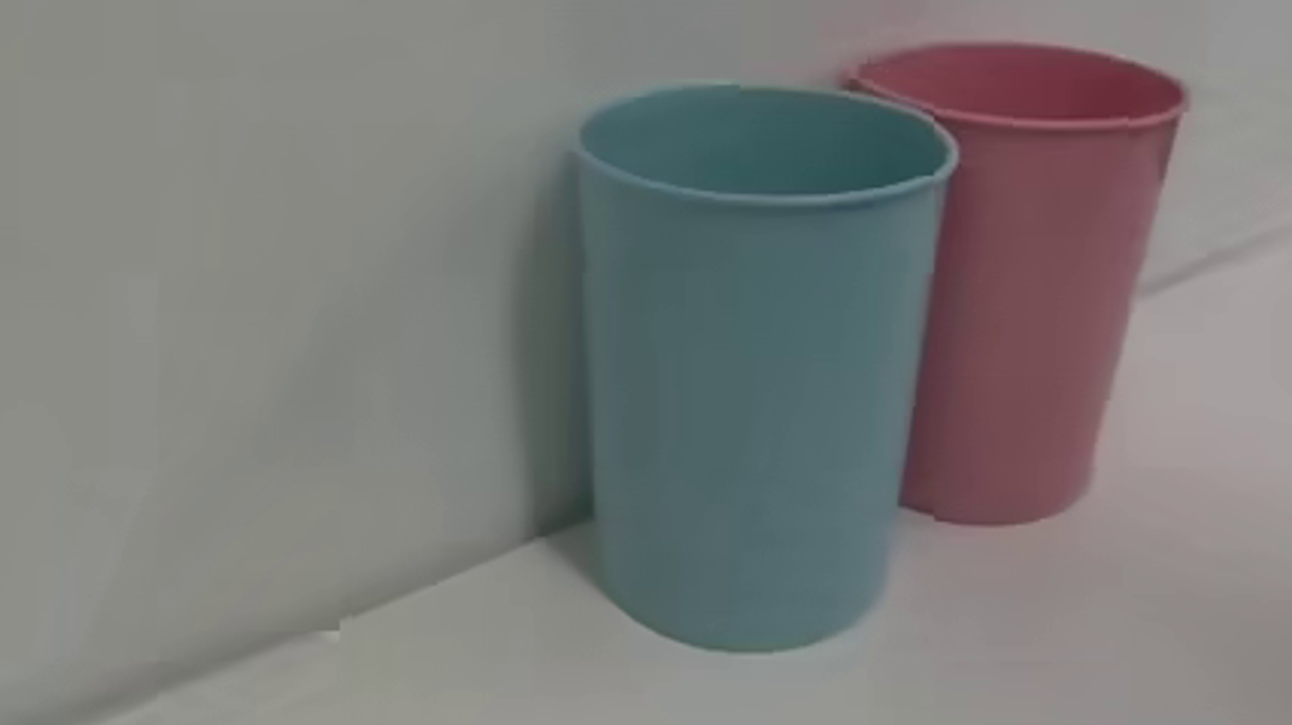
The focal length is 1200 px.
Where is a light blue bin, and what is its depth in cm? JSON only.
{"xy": [753, 316], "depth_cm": 46.5}
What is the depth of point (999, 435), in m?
0.618
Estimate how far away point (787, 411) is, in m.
0.491
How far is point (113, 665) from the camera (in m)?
0.514
